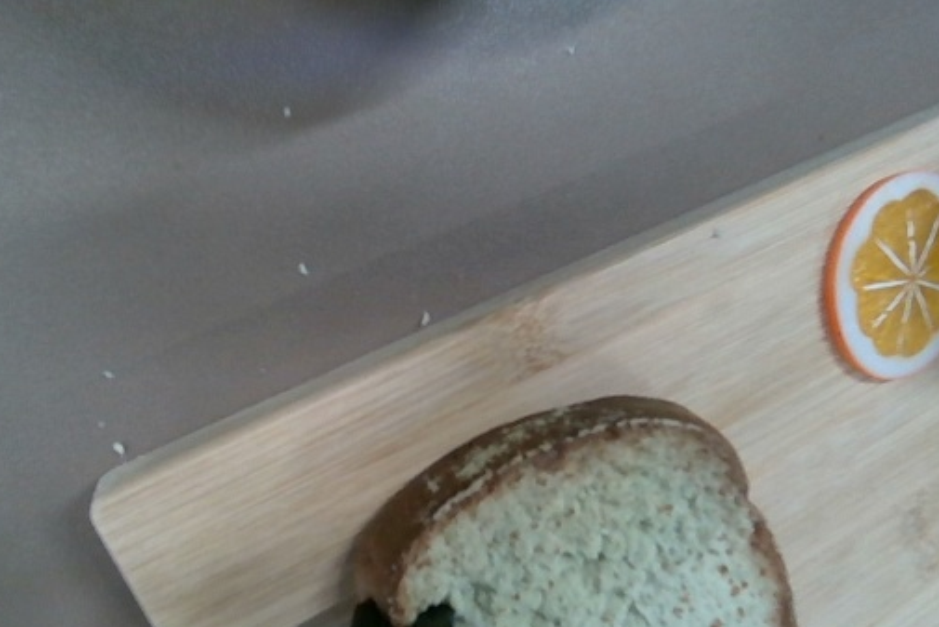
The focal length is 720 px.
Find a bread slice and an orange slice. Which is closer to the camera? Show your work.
Bread slice: at (601, 553), depth ≈ 15.9 cm
Orange slice: at (902, 250), depth ≈ 20.0 cm
Compare the depths: 15.9 < 20.0
Closer: bread slice
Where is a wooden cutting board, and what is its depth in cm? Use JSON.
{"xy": [229, 525], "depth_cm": 15.3}
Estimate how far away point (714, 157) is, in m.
0.19
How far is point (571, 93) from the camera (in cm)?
17.5
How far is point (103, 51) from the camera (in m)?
0.14
